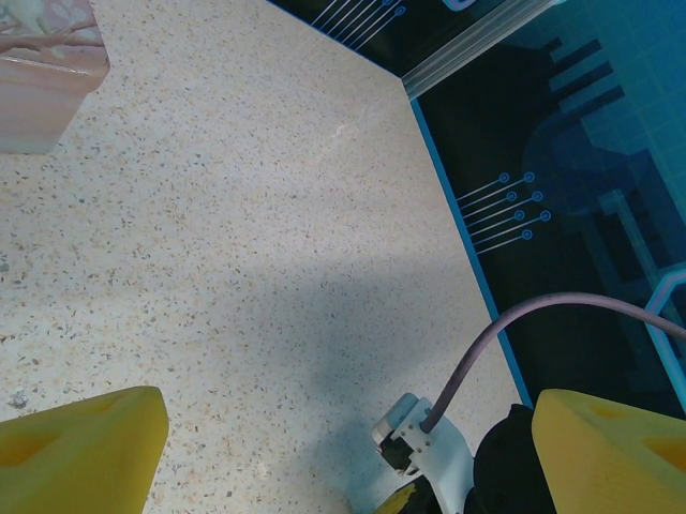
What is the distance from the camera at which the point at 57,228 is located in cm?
25.3

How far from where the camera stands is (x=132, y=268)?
279mm

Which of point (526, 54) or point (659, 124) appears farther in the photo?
point (526, 54)

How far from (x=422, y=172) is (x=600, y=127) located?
0.286m

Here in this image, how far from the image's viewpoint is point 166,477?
0.249 meters

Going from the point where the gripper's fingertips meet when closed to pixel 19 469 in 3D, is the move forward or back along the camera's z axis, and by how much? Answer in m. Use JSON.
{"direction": "back", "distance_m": 0.034}

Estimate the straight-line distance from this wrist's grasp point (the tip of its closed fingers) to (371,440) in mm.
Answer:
328

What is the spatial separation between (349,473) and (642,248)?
1.843 ft

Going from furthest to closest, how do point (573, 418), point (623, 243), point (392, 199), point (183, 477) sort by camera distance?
1. point (623, 243)
2. point (392, 199)
3. point (183, 477)
4. point (573, 418)

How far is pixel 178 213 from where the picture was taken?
32.1cm

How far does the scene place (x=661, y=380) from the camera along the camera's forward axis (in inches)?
24.32

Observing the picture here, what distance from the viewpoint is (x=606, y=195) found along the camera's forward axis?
2.148 ft

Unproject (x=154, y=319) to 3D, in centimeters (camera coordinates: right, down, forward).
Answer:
(-12.6, 4.2, 27.8)

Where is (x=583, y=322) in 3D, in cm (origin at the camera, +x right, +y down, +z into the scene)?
(39.5, 10.9, 67.9)

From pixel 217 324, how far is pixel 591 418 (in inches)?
10.89

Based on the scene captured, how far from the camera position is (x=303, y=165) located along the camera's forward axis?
466 millimetres

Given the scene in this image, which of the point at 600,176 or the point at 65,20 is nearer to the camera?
the point at 65,20

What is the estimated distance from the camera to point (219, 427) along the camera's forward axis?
28.4 centimetres

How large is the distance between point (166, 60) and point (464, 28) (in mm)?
581

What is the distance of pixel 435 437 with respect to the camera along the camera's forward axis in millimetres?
282

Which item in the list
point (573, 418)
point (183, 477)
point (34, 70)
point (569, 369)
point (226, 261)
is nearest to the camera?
point (573, 418)

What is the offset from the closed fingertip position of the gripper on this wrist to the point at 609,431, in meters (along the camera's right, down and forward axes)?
(0.044, -0.005, -0.024)

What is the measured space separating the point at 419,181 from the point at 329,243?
0.970ft

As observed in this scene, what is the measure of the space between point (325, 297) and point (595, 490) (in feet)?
1.138

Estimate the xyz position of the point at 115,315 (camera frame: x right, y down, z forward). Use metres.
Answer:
(-0.143, 0.037, 0.260)

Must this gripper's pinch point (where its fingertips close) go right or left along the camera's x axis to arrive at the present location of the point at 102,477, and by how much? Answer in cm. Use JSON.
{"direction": "left", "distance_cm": 4.3}

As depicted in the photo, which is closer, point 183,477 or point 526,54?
point 183,477
